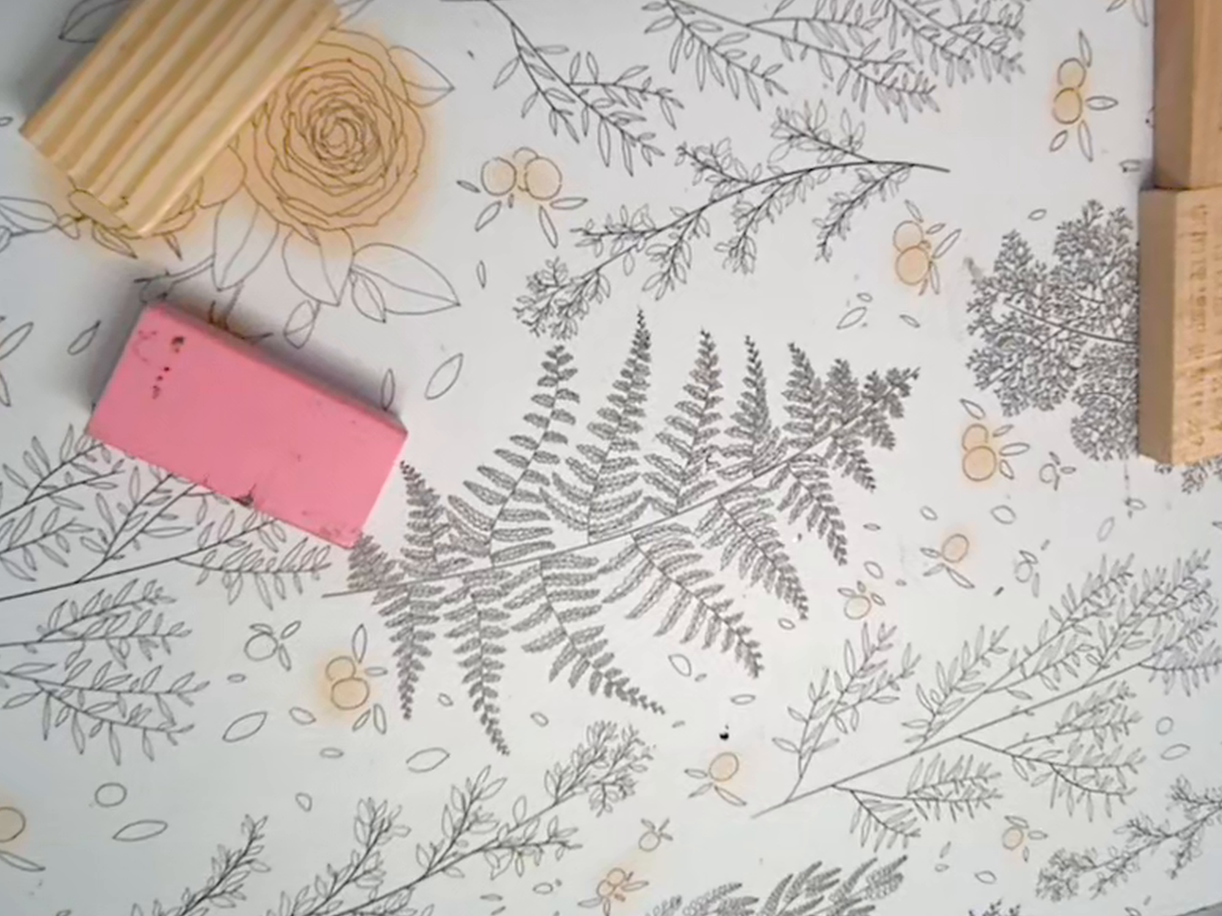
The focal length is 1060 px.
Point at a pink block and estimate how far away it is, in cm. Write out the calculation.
Pixel: (202, 409)
Edge pixels: (117, 365), (382, 487)
Apparent size = √((382 − 117)² + (487 − 365)²) = 292 px
Actual size ≈ 5.9 cm
Distance from the camera = focal length × actual size / apparent size = 1060 × 5.9 / 292 = 21.4 cm
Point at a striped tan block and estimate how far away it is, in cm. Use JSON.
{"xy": [139, 120], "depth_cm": 21.0}
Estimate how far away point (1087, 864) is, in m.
0.346
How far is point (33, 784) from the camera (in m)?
0.241
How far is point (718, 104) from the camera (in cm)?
26.2
